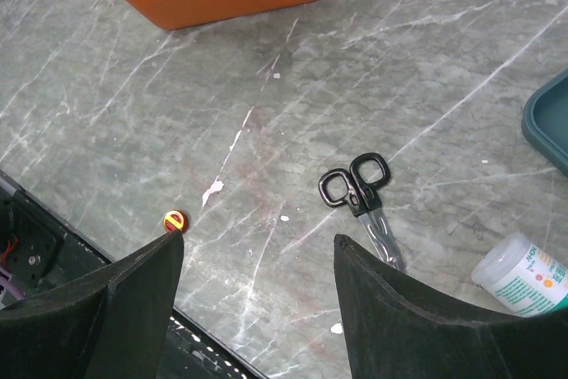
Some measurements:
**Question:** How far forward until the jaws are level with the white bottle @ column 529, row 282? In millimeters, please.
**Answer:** Approx. 20 millimeters.

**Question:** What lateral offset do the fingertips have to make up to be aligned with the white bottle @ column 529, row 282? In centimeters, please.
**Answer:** 17.0 centimeters to the right.

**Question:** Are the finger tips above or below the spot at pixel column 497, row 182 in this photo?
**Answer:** Below.

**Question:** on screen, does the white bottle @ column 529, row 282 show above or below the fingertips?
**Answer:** Below.

